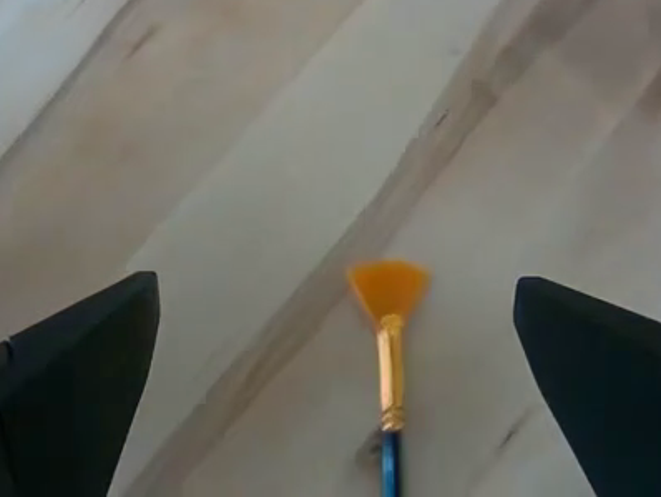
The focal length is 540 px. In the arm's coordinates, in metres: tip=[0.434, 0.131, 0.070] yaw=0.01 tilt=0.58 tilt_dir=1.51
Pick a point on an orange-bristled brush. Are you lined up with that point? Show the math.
Orange-bristled brush: pixel (387, 334)
Spot straight below the gripper: (316, 307)
Error right in the image ≈ 0.021 m
Error up in the image ≈ -0.008 m
Image right, in the arm's axes = (cos(yaw), sin(yaw)) = (cos(0.01), sin(0.01)) = (1.000, 0.010)
Image up, in the arm's axes = (-sin(yaw), cos(yaw)) = (-0.010, 1.000)
Move = error right · image right + error up · image up = 0.021 · (1.000, 0.010) + (-0.008) · (-0.010, 1.000) = (0.021, -0.008) m
New position = tip + move = (0.434, 0.131) + (0.021, -0.008) = (0.455, 0.123) m
Distance to move = √(0.021² + (-0.008)²) = 0.022 m
Lined up (within 0.02 m)? 0.022 ≥ 0.02, so no
